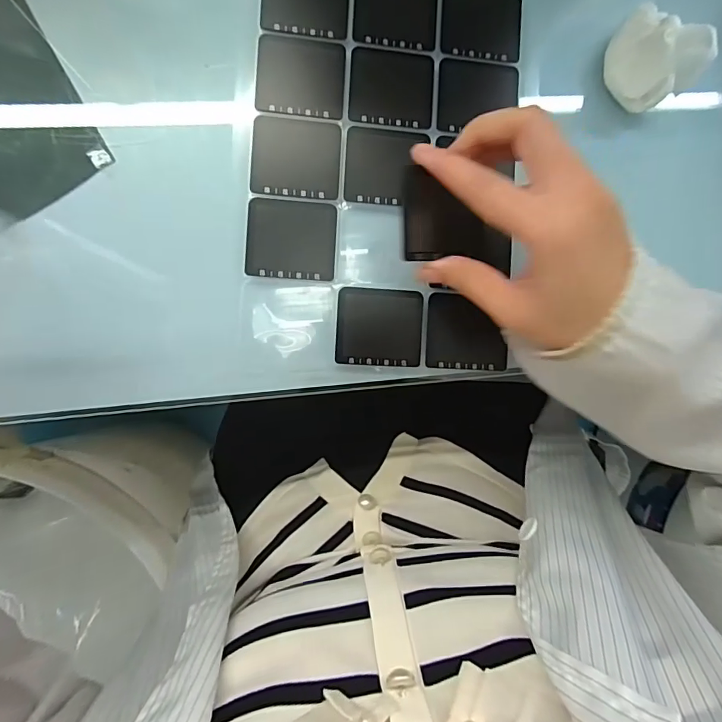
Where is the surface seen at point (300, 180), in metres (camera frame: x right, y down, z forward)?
(-0.038, -0.117, 0.281)

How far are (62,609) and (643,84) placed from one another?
0.867 meters

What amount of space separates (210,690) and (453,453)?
0.240 m

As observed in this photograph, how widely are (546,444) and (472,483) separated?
85 mm

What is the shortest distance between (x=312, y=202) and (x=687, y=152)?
0.328 metres

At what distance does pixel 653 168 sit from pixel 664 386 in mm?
277

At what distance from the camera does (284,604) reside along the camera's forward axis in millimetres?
298

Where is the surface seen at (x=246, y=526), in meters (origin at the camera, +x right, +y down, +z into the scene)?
(-0.100, 0.145, 0.415)

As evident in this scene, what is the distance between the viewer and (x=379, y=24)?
11.00 inches

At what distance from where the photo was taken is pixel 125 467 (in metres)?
0.638

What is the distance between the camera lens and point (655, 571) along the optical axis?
0.268 m

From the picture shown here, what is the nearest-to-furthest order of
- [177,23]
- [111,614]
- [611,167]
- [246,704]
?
[246,704]
[177,23]
[611,167]
[111,614]

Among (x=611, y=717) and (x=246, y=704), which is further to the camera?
(x=246, y=704)

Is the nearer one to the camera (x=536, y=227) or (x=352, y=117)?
(x=536, y=227)

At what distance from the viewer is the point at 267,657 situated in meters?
0.259

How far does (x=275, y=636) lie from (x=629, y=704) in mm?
178

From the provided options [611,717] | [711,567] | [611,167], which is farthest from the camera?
[611,167]

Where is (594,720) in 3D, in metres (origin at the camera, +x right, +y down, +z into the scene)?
(0.094, 0.143, 0.187)

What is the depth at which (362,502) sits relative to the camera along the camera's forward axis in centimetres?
36.1

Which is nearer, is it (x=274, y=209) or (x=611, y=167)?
(x=274, y=209)

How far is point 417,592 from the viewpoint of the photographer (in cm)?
27.9

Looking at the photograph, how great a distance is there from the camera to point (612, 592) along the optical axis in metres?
0.261

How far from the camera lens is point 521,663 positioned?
0.229m
